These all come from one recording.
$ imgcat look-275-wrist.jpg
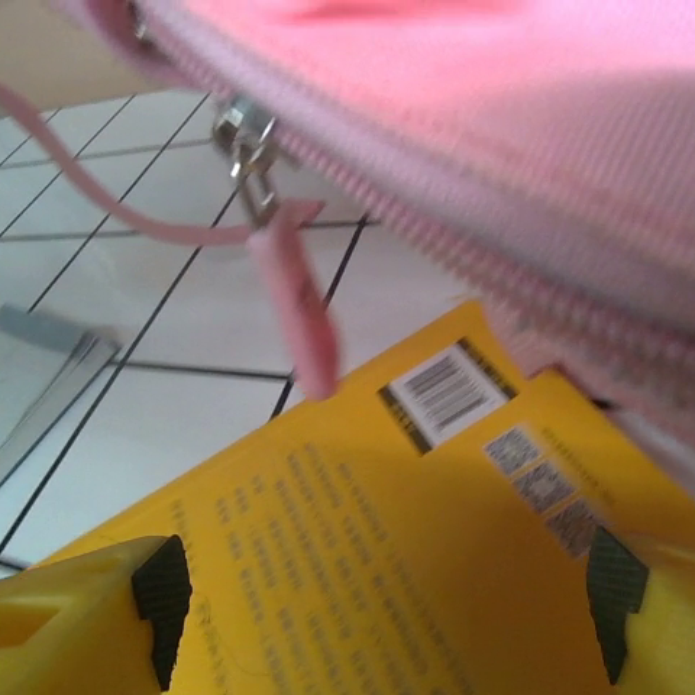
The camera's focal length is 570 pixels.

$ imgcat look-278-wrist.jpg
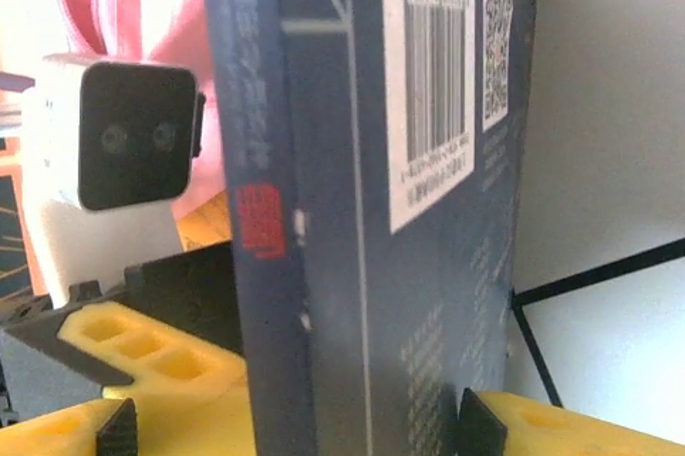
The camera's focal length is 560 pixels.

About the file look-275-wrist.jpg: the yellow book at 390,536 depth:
17.2 cm.
